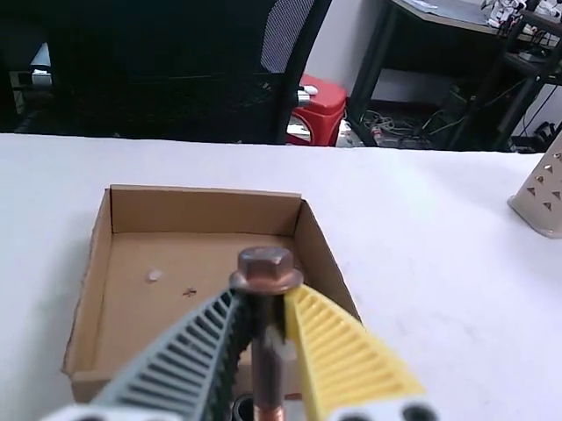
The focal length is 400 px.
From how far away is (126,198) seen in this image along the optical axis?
0.931ft

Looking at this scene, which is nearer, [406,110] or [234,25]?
[234,25]

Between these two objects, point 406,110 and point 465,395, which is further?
point 406,110

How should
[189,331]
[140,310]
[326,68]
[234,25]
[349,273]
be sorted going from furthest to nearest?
[326,68]
[234,25]
[349,273]
[140,310]
[189,331]

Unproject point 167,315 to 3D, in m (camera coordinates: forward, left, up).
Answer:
(0.257, 0.073, -0.067)

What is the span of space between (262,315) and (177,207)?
209 millimetres

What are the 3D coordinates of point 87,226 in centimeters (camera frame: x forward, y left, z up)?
(30.0, 14.5, -1.1)

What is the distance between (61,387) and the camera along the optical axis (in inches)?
8.16

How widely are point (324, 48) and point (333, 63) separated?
3.46 inches

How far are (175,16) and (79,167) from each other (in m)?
0.308

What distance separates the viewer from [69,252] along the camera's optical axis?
275 mm

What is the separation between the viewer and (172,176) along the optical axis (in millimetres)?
389

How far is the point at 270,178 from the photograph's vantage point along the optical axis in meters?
0.455

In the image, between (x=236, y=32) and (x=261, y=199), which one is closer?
(x=261, y=199)

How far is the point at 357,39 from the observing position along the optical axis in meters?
1.890

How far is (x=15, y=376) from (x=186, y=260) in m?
0.127

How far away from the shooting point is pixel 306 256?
33.5 centimetres

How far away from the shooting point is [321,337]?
98mm

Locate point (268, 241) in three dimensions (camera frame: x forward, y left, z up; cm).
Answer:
(35.1, 1.1, -2.6)

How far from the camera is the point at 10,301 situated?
23.2cm

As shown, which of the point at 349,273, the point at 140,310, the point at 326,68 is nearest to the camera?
the point at 140,310

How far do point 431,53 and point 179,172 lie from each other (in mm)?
1865

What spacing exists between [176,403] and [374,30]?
2054mm
